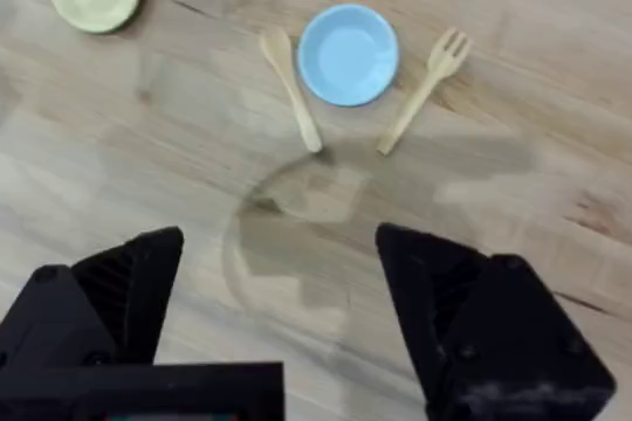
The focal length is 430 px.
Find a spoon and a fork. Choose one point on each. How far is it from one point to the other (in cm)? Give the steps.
Spoon: at (290, 87), depth ~ 35.9 cm
Fork: at (441, 63), depth ~ 34.1 cm
Gap across the image ~ 12.1 cm
Depth gap = 35.9 - 34.1 = 1.8 cm
Distance = sqrt(gap across the image**2 + depth gap**2) = sqrt(12.1**2 + 1.8**2) = 12.2 cm
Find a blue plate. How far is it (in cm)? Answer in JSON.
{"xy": [348, 53], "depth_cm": 34.7}
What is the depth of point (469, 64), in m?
0.344
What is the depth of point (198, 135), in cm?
37.2
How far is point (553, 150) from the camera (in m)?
0.344
